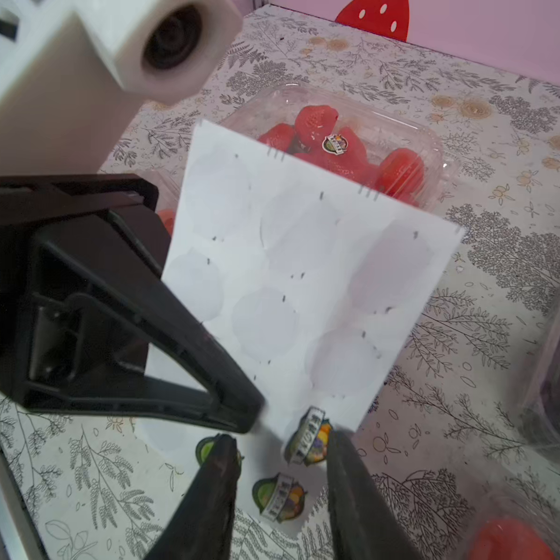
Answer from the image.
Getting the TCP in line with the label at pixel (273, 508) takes 0.3 cm to the left and 2.9 cm down.
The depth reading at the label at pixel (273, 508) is 10.9 cm.
